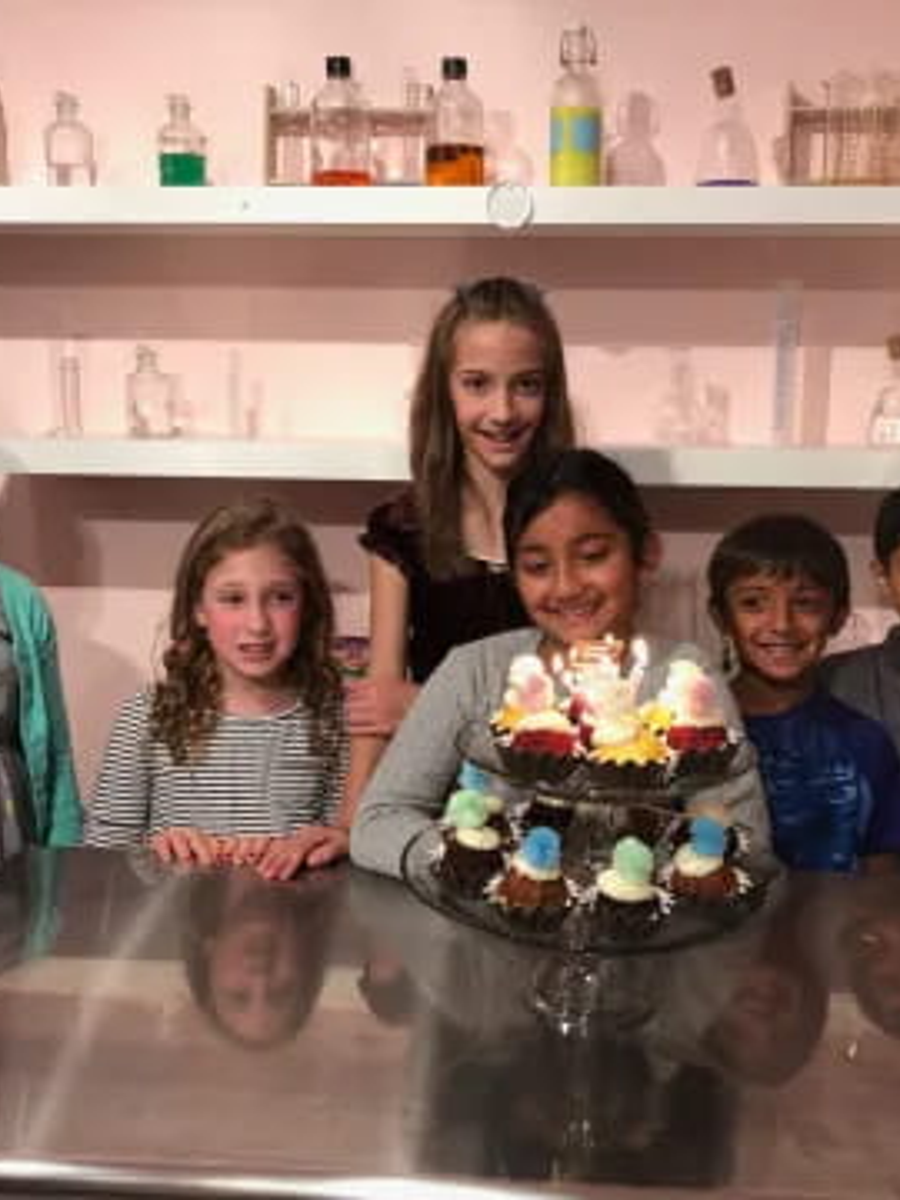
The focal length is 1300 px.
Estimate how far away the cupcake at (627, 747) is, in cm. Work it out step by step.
Edges: (586, 754), (670, 754)
True size ~ 6.9 cm
Size in the image = 670 - 586 = 84 px
Depth = focal length * true size / size in the image = 1300 * 6.9 / 84 = 106.8 cm
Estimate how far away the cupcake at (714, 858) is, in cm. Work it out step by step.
Edges: (709, 816), (709, 902)
True size ~ 7.1 cm
Size in the image = 902 - 816 = 86 px
Depth = focal length * true size / size in the image = 1300 * 7.1 / 86 = 107.3 cm
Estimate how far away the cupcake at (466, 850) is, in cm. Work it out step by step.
Edges: (476, 789), (465, 898)
True size ~ 9.2 cm
Size in the image = sqrt((476 - 465)**2 + (898 - 789)**2) = 110 px
Depth = focal length * true size / size in the image = 1300 * 9.2 / 110 = 108.7 cm
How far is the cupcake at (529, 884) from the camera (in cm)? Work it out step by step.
Edges: (532, 827), (532, 929)
True size ~ 8.0 cm
Size in the image = 929 - 827 = 102 px
Depth = focal length * true size / size in the image = 1300 * 8.0 / 102 = 102.0 cm
